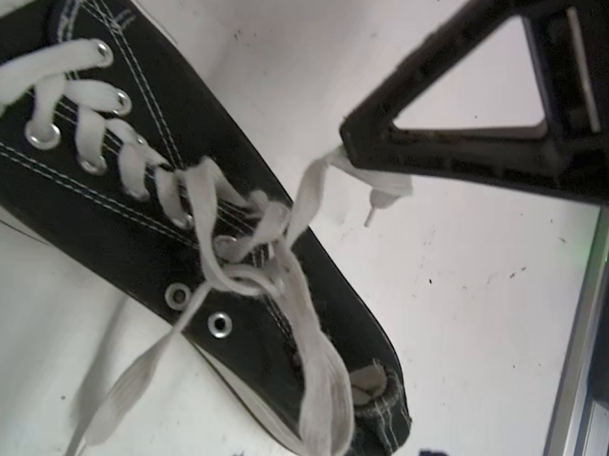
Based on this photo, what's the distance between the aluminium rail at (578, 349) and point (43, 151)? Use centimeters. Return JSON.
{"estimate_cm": 30.7}

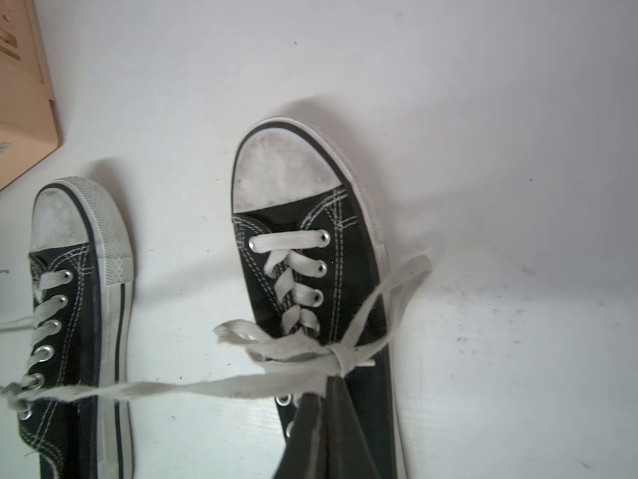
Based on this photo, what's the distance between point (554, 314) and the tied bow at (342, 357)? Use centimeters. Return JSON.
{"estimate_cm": 12.0}

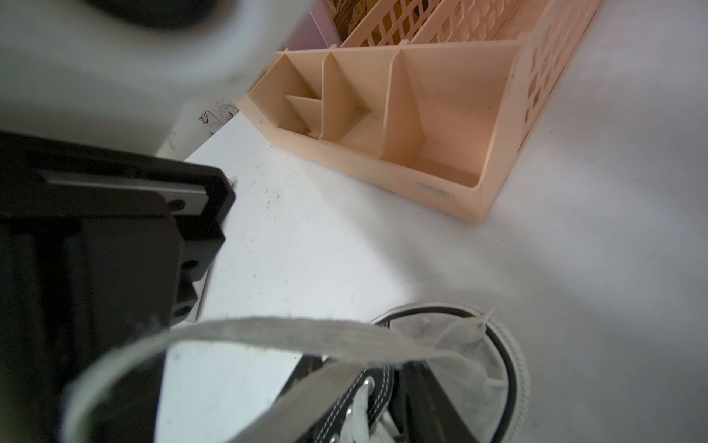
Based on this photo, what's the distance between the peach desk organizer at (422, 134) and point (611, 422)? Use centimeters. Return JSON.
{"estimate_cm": 20.8}

